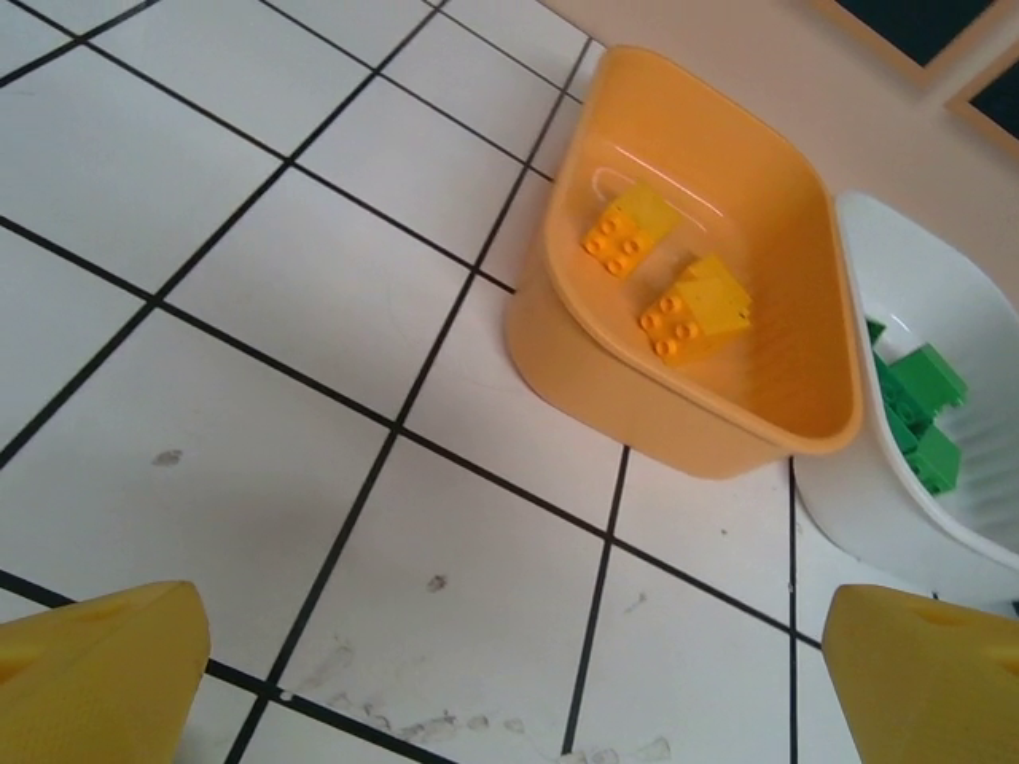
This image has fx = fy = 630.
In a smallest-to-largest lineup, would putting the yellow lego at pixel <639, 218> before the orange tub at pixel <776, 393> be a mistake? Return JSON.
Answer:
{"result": "no"}
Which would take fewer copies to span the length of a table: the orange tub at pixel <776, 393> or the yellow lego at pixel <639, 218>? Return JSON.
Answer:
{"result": "the orange tub"}
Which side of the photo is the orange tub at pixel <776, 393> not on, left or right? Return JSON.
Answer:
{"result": "left"}
